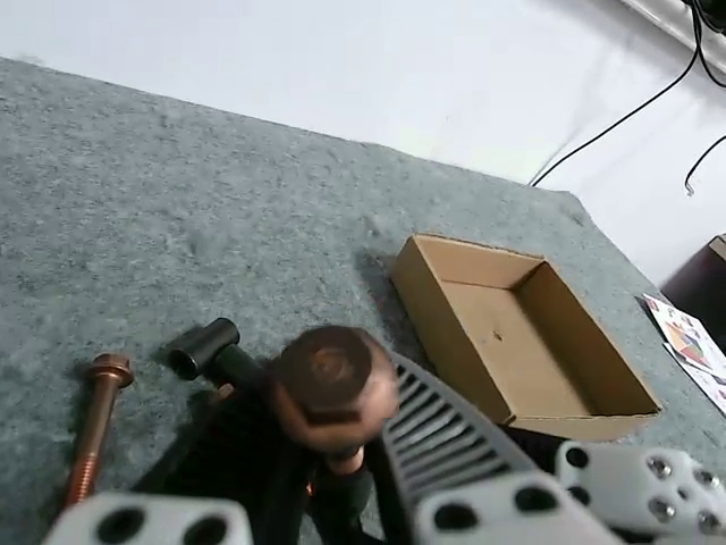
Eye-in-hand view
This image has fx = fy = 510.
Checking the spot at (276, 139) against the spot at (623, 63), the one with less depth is the spot at (276, 139).
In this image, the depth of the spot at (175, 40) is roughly 41.4 cm.
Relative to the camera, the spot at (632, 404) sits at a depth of 37.2 cm.
